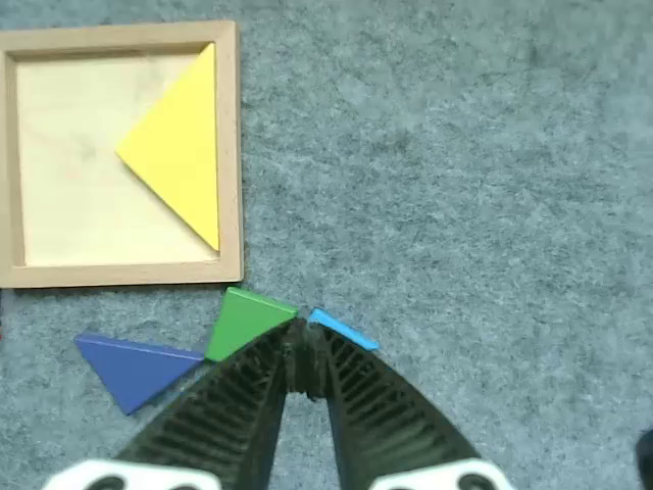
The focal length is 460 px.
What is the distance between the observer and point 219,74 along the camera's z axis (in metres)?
0.212

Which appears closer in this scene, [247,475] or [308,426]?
[247,475]

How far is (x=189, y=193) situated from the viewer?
8.44 inches

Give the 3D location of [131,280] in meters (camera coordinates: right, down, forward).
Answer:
(-0.098, 0.016, 0.218)

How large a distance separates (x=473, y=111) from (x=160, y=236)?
0.160 meters

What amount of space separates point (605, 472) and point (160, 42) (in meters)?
0.287

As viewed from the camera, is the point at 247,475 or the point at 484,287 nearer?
the point at 247,475

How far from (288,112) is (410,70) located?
0.198ft

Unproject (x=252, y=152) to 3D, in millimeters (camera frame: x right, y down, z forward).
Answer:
(-41, -45, 221)

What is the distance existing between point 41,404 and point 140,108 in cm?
15.7

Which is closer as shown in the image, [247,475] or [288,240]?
[247,475]

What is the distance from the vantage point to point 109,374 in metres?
0.220

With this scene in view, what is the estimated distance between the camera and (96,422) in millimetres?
231

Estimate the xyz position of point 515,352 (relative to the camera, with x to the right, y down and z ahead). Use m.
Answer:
(0.083, 0.050, 0.216)

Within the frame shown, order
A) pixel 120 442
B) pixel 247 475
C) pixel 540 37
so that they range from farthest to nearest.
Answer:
pixel 120 442 → pixel 540 37 → pixel 247 475

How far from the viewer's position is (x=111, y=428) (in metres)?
0.231

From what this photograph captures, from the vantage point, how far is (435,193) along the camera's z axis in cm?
21.6

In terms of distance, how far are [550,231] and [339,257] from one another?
9.8cm

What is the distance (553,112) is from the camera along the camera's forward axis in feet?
0.691

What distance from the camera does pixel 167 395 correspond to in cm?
22.8

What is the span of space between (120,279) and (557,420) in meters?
0.215

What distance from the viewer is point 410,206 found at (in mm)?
217

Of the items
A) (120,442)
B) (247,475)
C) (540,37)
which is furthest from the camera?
(120,442)
